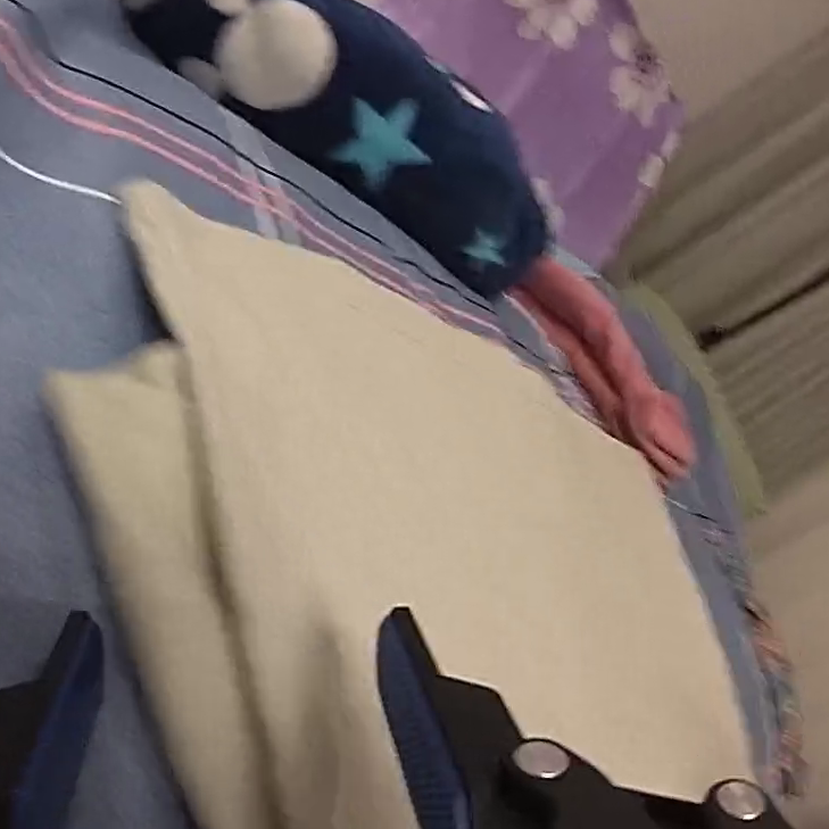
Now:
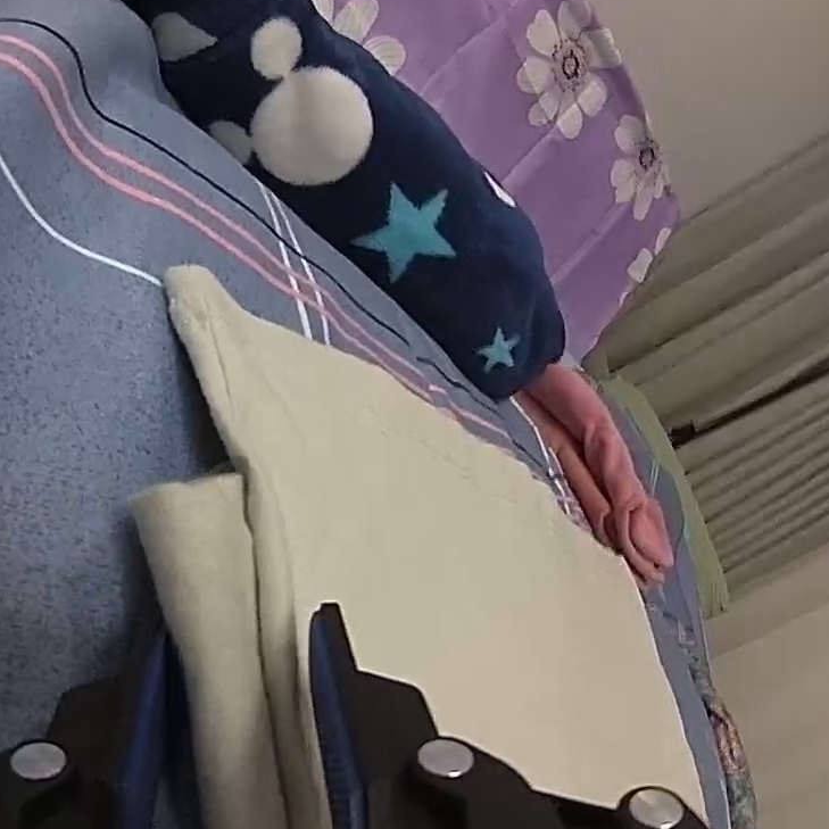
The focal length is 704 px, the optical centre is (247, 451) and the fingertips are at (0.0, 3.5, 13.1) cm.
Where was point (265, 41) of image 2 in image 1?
out of view
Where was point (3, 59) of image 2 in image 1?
out of view
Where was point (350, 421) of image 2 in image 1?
[322, 314]
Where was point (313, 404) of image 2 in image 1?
[279, 300]
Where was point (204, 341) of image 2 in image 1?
[155, 244]
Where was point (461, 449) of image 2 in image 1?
[448, 343]
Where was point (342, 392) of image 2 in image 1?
[312, 289]
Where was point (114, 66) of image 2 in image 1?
[72, 20]
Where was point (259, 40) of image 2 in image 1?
out of view
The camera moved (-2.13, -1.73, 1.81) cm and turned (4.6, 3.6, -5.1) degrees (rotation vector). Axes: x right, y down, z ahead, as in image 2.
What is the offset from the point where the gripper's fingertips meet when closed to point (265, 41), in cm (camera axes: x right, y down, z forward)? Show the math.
Match in image 1: out of view, so can't triangulate
Depth ≈ 28.3 cm
Right of the camera ≈ 0.8 cm
Down from the camera ≈ -18.8 cm
Offset = (right, down, depth) − fingertips = (0.8, -18.8, 28.3) − (0.0, 3.5, 13.1) = (0.8, -22.3, 15.2) cm
Would closing now pinch that exact spot? no
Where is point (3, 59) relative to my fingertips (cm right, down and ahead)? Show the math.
Match in image 1: out of view, so can't triangulate
Depth ≈ 15.2 cm
Right of the camera ≈ -6.2 cm
Down from the camera ≈ -10.0 cm
Offset = (right, down, depth) − fingertips = (-6.2, -10.0, 15.2) − (0.0, 3.5, 13.1) = (-6.2, -13.5, 2.1) cm
Would closing now pinch that exact spot? no
